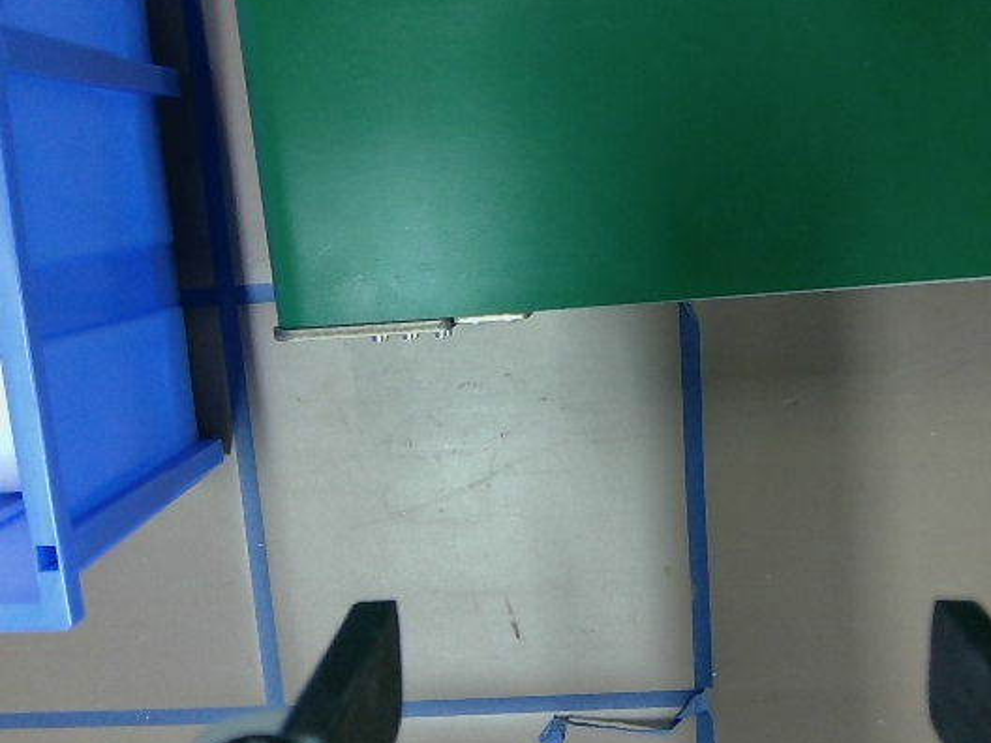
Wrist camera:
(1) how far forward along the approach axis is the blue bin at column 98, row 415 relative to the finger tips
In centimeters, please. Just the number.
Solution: 21.0
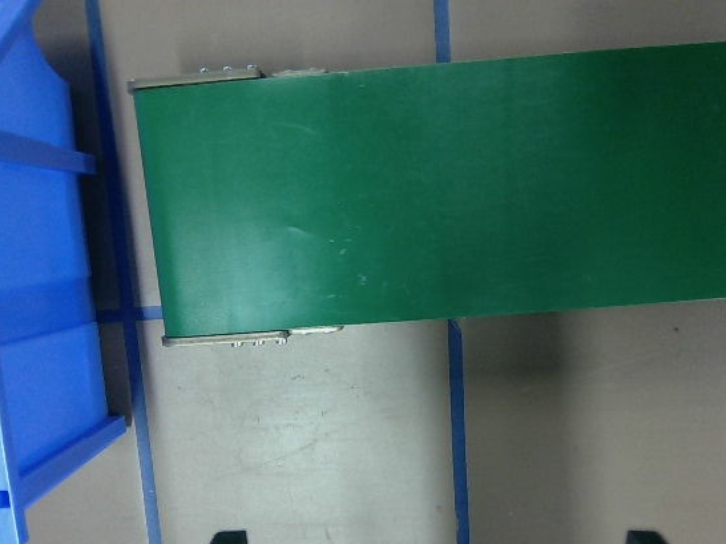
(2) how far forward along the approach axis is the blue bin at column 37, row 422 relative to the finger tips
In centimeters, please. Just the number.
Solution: 20.9
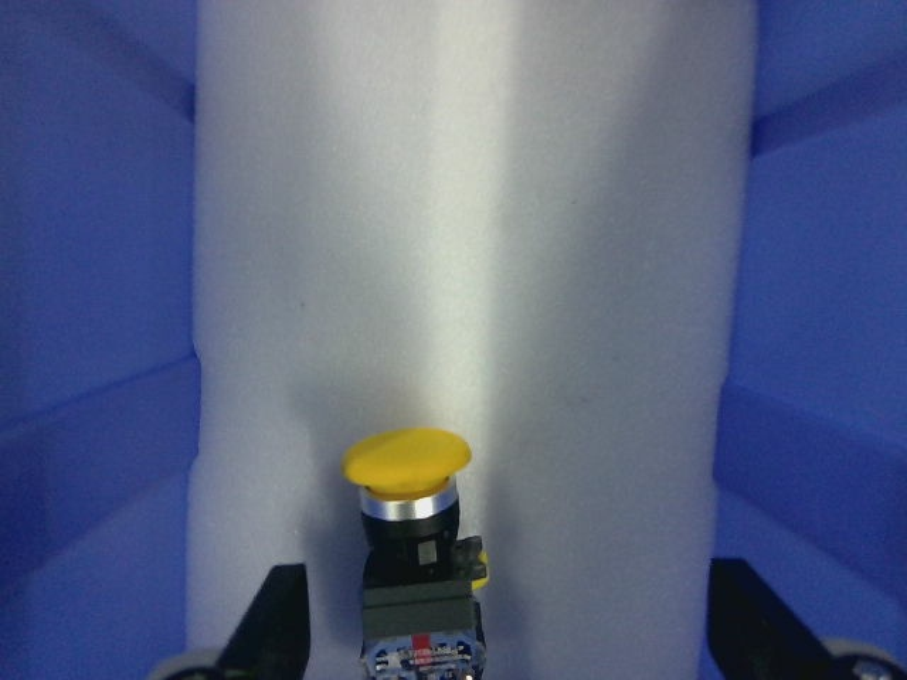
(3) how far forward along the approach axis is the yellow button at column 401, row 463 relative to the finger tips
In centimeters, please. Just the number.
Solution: 3.2
